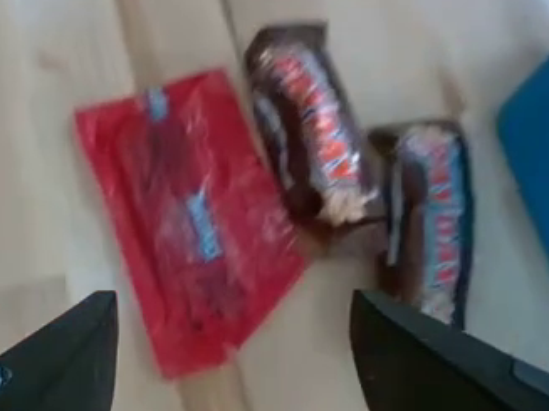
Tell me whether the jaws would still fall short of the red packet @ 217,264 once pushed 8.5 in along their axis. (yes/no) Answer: No
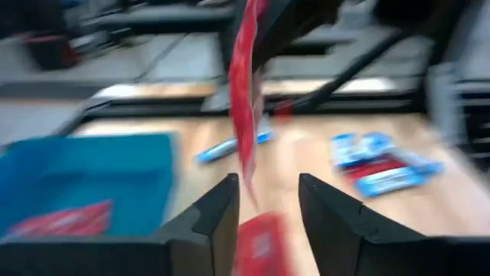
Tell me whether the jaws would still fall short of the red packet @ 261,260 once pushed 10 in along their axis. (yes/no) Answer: No
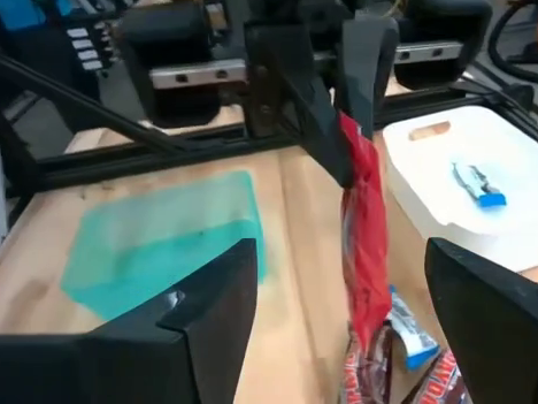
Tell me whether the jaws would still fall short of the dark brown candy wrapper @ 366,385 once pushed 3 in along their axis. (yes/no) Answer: Yes
